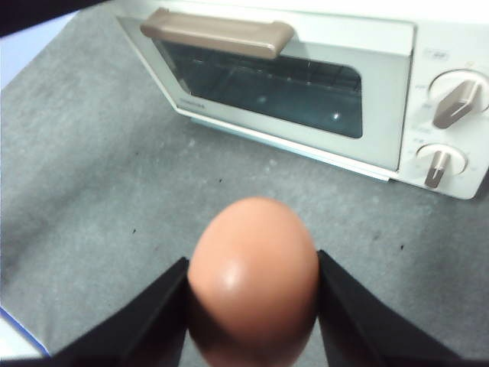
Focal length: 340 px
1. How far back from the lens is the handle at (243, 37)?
25.1 cm
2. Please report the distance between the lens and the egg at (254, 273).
9.3 cm
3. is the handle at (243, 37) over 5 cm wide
Nope
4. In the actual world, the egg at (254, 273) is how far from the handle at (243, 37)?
20.4 cm
